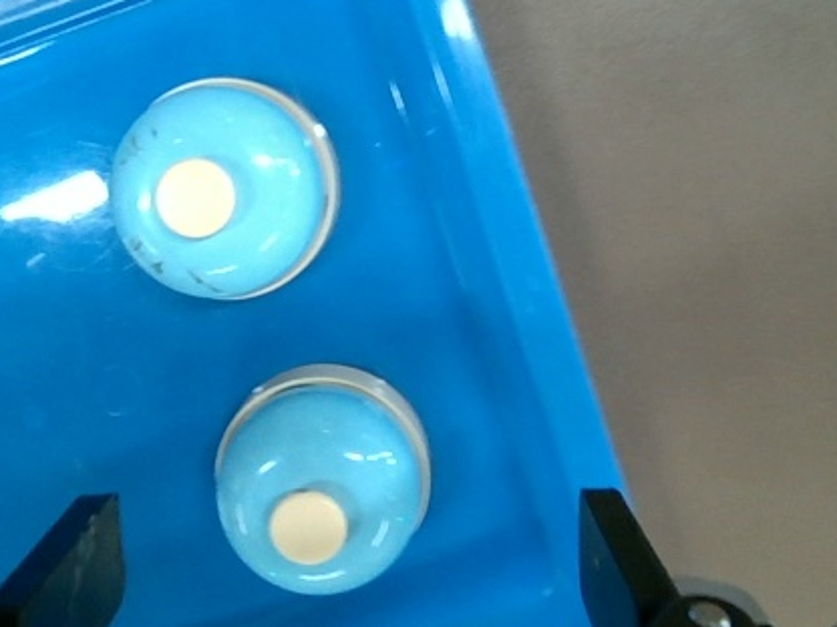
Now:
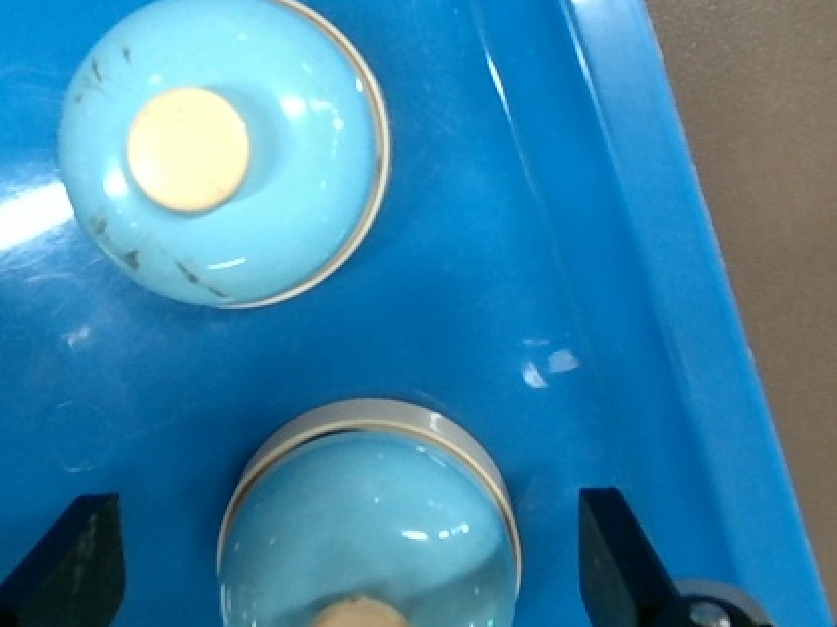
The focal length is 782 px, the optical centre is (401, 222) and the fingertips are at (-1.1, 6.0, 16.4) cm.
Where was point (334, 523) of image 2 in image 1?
[294, 444]
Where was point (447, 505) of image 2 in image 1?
[375, 437]
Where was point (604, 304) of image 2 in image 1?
[481, 298]
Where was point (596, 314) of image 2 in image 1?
[477, 307]
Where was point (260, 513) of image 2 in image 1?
[245, 438]
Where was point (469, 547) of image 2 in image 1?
[387, 465]
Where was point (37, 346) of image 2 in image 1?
[88, 326]
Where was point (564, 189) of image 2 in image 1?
[454, 213]
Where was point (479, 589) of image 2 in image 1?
[395, 495]
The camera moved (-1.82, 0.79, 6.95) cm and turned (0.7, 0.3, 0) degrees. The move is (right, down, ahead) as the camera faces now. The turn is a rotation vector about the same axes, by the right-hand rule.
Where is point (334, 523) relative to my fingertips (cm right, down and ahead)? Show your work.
Match in image 1: (294, 444)
Lens distortion: small
With the camera's turn undone = (294, 444) rotated by (-0.7, -0.3, 0) degrees = (289, 455)
Parallax in y = 455 - 523 = -68 px
Pixels from centre = 455 - 222 = 233 px
Depth = (focal length * move down - pixels from centre * move ahead) / parallax = (782 * 0.79 - 233 * 6.95) / (-68) = (617.78 - 1619.35) / (-68) = -1001.57 / (-68) = 14.7 cm
Right of the camera = (x - centre x) * depth / focal length = (334 - 401) * 14.7 / 782 = -1.3 cm
Down from the camera = (y - centre y) * depth / focal length = (523 - 222) * 14.7 / 782 = 5.7 cm
Offset = (right, down, depth) - fingertips = (-1.3, 5.7, 14.7) - (-1.1, 6.0, 16.4) = (-0.2, -0.3, -1.7) cm
Is that point where the fingertips would close? yes
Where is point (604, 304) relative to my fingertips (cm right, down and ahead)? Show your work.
Match in image 1: (481, 298)
Lens distortion: small
With the camera's turn undone = (481, 298) rotated by (-0.7, -0.3, 0) degrees = (477, 308)
Parallax in x = 477 - 604 = -127 px
Pixels from centre = 477 - 401 = 76 px
Depth = (focal length * move right - pixels from centre * move ahead) / parallax = (782 * (-1.82) - 76 * 6.95) / (-127) = (-1423.24 - 528.2) / (-127) = -1951.44 / (-127) = 15.4 cm
Right of the camera = (x - centre x) * depth / focal length = (604 - 401) * 15.4 / 782 = 4.0 cm
Down from the camera = (y - centre y) * depth / focal length = (304 - 222) * 15.4 / 782 = 1.6 cm
Offset = (right, down, depth) - fingertips = (4.0, 1.6, 15.4) - (-1.1, 6.0, 16.4) = (5.1, -4.4, -1.0) cm
Is that point where the fingertips would close? no
